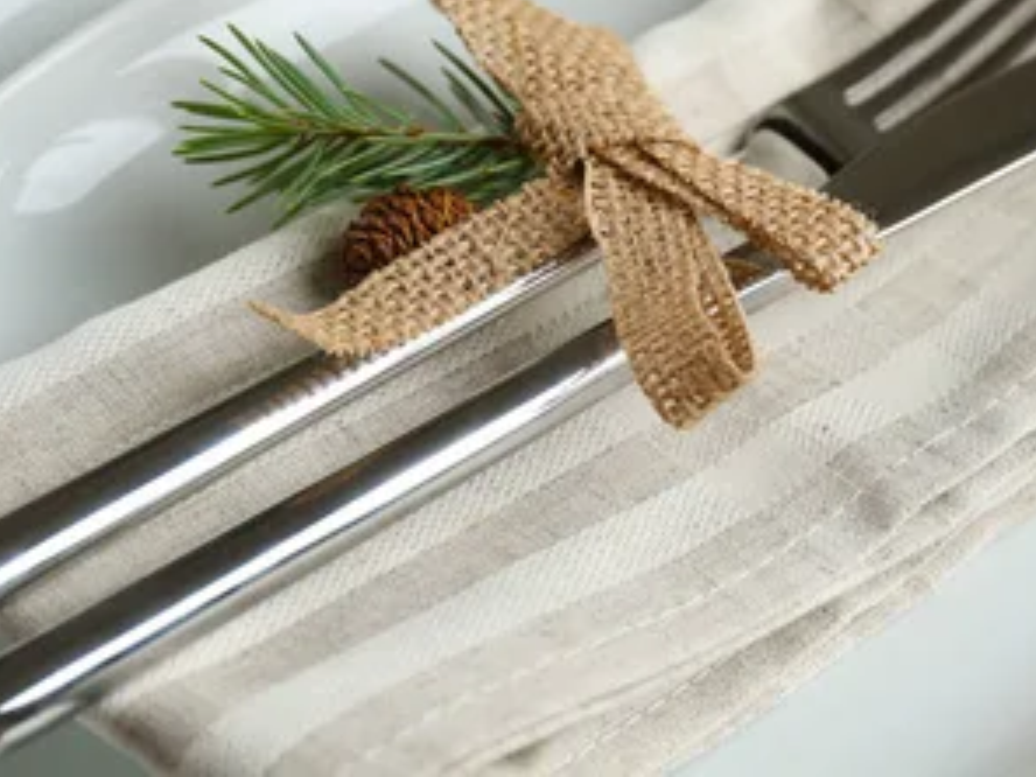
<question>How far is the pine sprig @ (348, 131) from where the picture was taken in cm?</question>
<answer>48.2 cm</answer>
